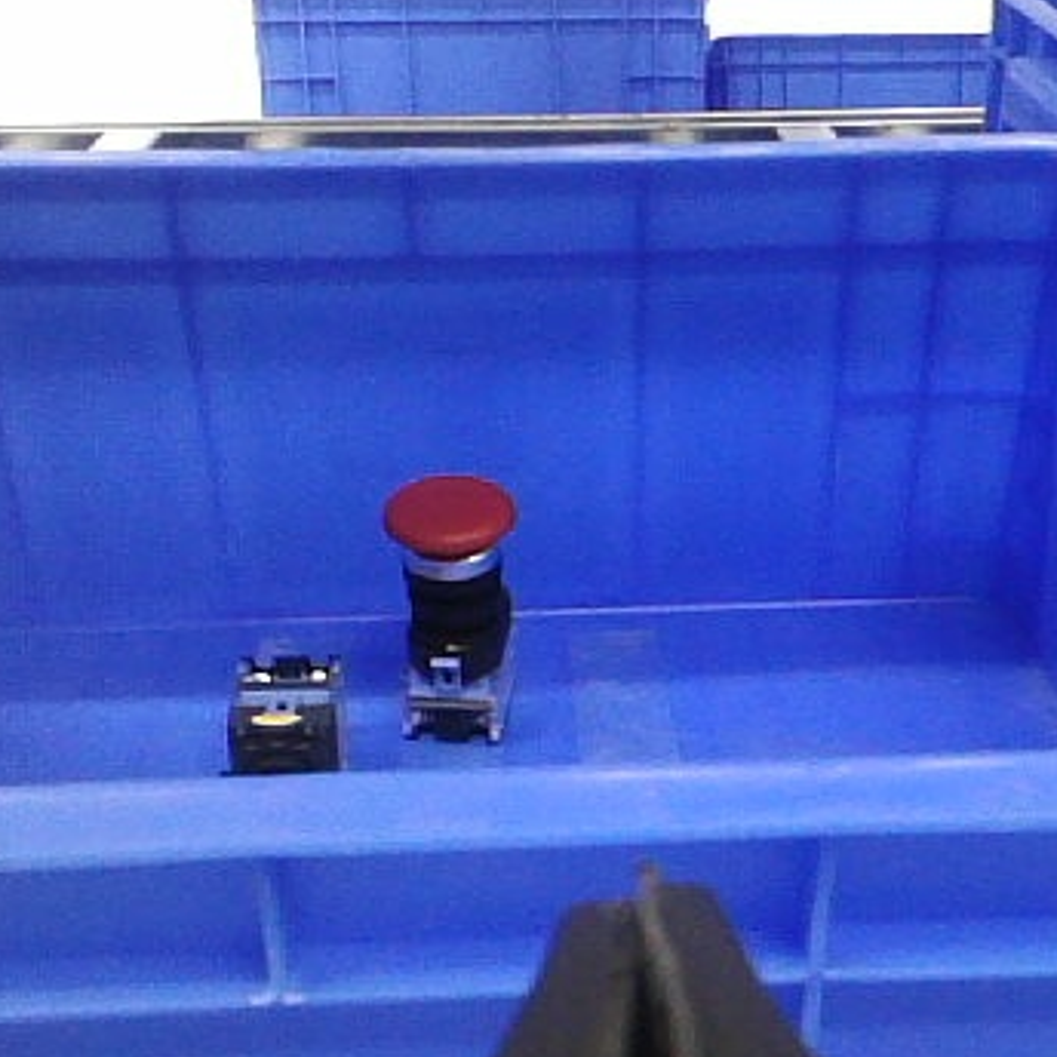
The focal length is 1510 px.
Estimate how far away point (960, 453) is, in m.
0.50
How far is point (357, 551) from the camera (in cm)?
50.3
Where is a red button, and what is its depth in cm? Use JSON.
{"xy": [440, 514], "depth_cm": 43.1}
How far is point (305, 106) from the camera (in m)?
1.45
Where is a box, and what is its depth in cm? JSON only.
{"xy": [345, 47], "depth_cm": 143.0}
